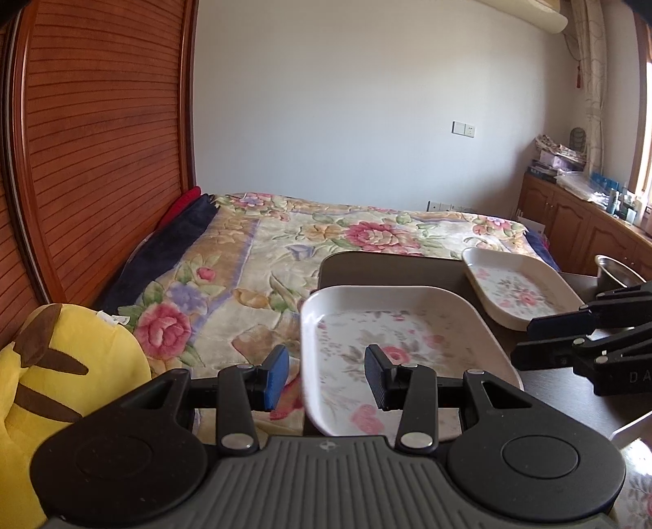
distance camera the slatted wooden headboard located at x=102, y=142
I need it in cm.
47.5
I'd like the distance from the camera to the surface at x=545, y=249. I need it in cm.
112.1
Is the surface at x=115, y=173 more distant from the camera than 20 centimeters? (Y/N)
Y
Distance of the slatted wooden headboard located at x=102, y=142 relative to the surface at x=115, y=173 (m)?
0.092
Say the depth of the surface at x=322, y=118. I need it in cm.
167.7
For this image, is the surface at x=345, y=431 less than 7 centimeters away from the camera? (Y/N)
N
